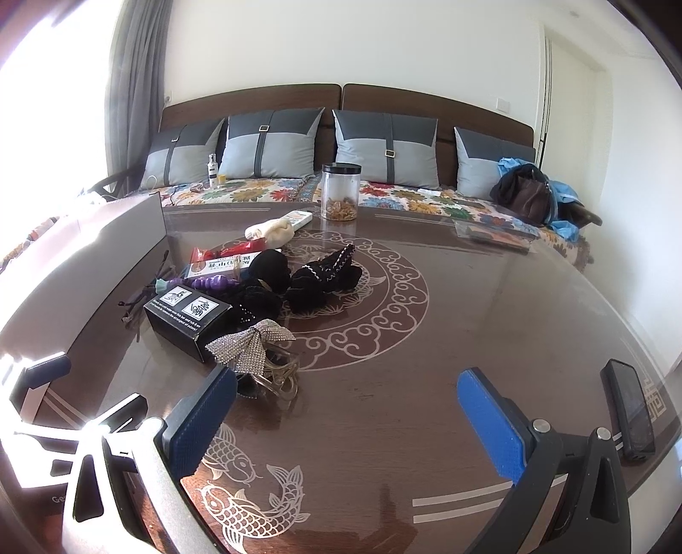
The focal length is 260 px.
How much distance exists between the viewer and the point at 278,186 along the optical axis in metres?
1.092

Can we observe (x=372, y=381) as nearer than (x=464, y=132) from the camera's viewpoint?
Yes

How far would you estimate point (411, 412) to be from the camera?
200 millimetres

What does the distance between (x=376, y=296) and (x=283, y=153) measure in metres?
1.175

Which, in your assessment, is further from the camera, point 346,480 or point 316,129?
point 316,129

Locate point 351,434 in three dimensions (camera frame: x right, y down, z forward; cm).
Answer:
(0.4, 10.9, 18.2)

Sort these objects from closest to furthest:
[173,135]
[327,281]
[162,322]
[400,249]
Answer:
[162,322] < [327,281] < [400,249] < [173,135]

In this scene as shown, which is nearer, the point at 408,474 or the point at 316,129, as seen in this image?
the point at 408,474

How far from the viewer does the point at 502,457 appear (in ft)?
0.208

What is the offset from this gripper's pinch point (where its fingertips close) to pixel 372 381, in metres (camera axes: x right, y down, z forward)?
(0.023, 0.043, 0.097)

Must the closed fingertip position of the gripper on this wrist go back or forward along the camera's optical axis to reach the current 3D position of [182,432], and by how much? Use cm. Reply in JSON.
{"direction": "back", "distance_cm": 6.8}

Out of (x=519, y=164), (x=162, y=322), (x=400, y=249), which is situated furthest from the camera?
(x=519, y=164)

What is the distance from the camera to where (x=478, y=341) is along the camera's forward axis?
27.3 cm

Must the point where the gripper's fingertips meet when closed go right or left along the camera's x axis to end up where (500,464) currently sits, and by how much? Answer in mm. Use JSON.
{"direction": "right", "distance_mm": 51}

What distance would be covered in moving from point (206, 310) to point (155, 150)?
1.707 metres

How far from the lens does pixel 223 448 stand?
0.520 ft

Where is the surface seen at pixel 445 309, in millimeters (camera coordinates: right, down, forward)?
(127, 22, 320)

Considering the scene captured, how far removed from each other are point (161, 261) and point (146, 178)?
1.431 m

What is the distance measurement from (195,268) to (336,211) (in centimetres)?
32.7

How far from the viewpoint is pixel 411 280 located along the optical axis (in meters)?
0.371

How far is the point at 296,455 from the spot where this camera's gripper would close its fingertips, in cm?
9.8

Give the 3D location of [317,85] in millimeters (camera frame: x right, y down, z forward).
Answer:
(-167, -1212, 1176)

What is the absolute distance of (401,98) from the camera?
1.189m

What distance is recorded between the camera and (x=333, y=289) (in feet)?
1.009

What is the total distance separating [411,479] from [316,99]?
5.426 ft

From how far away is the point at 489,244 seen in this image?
0.521 meters

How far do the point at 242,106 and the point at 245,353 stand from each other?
5.423 ft
